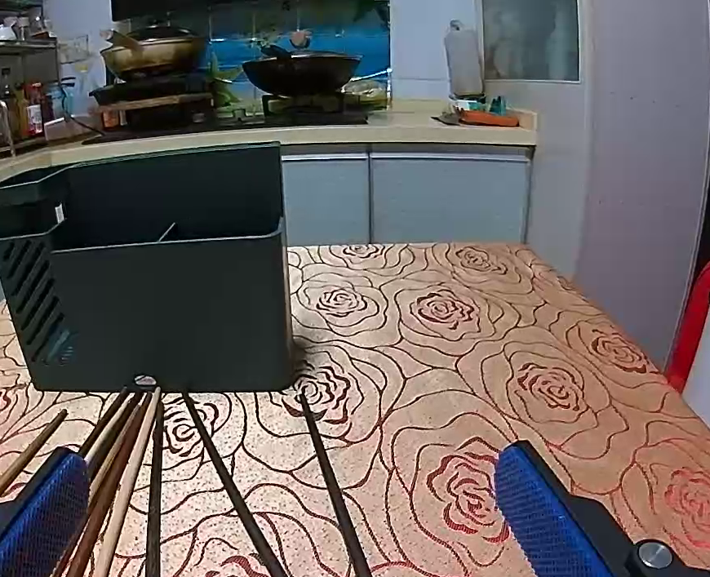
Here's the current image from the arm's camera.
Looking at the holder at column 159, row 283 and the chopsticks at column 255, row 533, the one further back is the holder.
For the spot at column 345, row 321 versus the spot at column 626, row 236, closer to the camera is the spot at column 345, row 321.
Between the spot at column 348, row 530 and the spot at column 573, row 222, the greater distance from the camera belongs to the spot at column 573, row 222.
